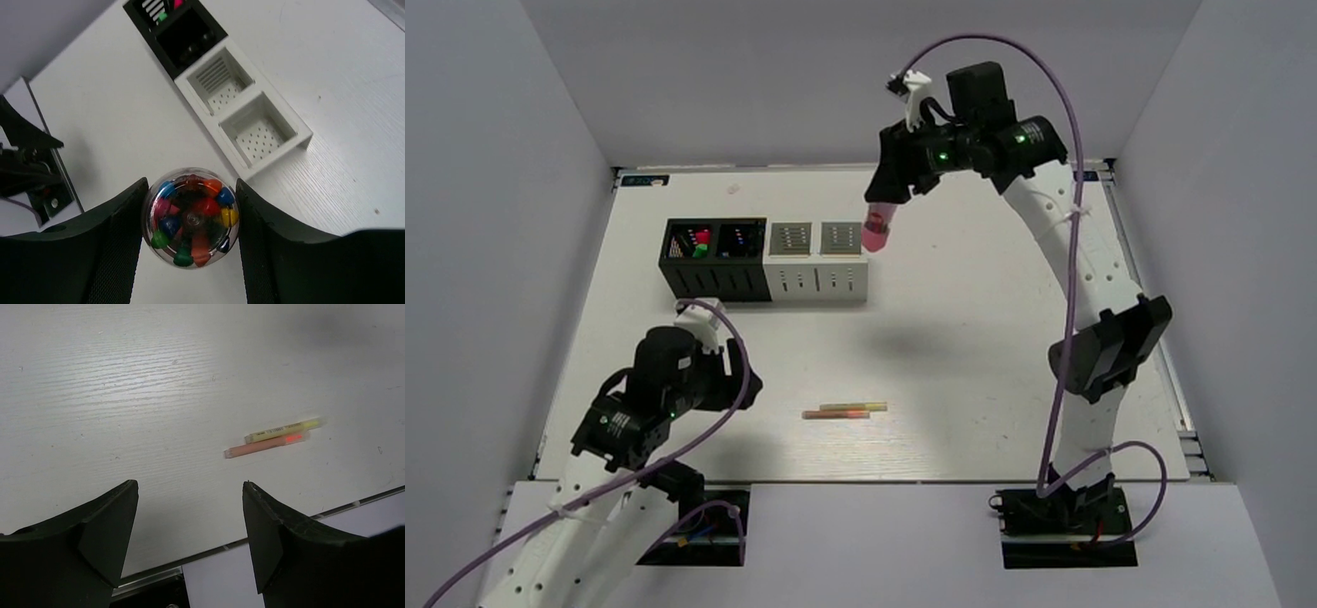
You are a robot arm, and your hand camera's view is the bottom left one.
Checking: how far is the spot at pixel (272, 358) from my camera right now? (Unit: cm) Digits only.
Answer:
31.2
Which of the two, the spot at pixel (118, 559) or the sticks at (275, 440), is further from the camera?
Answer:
sticks at (275, 440)
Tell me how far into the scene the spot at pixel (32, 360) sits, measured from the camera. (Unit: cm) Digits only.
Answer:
23.8
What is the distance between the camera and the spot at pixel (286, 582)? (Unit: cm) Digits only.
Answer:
7.4
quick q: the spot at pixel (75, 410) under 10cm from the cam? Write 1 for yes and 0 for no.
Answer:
0
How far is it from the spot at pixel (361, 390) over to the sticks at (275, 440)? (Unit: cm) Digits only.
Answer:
16.5
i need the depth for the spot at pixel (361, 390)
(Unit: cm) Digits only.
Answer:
35.6
